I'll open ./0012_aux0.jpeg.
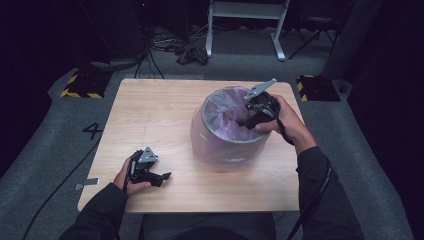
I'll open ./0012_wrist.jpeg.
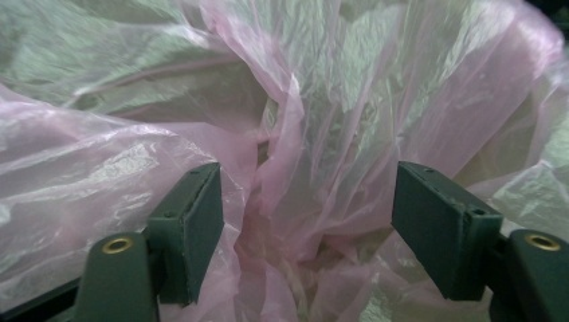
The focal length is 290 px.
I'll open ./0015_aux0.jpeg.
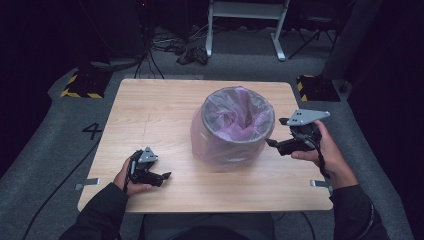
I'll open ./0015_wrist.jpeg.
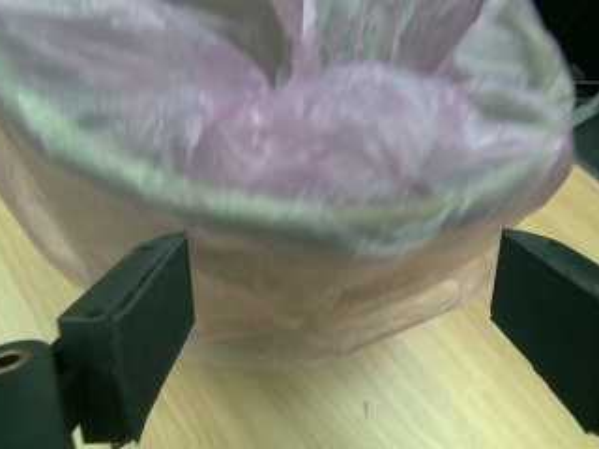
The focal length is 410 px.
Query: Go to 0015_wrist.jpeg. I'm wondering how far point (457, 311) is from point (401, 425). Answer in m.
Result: 0.10 meters
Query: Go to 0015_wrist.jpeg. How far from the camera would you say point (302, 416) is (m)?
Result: 0.26 meters
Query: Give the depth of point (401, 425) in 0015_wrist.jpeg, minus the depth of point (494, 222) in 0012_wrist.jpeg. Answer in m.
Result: 0.20 meters
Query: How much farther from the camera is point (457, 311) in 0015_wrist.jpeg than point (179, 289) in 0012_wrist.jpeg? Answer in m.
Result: 0.25 meters
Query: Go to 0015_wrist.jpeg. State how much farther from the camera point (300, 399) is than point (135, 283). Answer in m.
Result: 0.19 meters
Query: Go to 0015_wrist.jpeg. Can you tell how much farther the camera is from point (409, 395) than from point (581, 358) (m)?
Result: 0.21 meters
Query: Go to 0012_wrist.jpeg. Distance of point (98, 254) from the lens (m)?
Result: 0.06 meters
